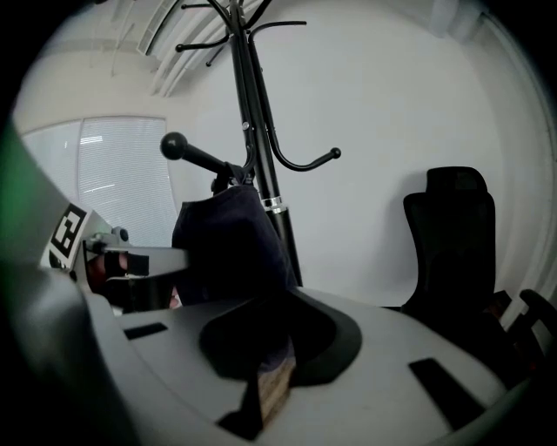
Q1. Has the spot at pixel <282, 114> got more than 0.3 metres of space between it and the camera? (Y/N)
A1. Y.

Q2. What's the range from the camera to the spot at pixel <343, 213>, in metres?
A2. About 0.733 metres.

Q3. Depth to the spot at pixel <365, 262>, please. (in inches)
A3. About 28.8 inches.

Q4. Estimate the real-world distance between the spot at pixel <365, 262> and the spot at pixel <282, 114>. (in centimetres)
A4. About 110.9 centimetres.

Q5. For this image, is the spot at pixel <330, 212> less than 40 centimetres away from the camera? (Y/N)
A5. N.

